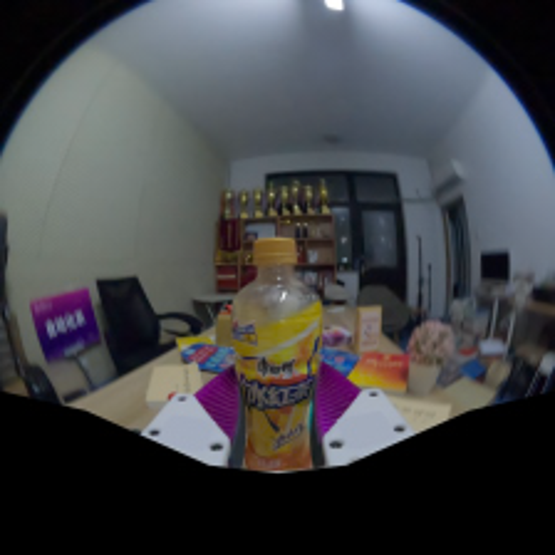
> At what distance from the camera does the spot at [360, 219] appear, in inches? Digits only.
127.3
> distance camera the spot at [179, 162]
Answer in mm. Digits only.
2135
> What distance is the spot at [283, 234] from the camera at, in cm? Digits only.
316.1
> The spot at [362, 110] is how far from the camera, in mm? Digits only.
1927
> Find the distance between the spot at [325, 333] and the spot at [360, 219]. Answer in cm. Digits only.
295.1
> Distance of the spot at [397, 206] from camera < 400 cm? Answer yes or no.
yes
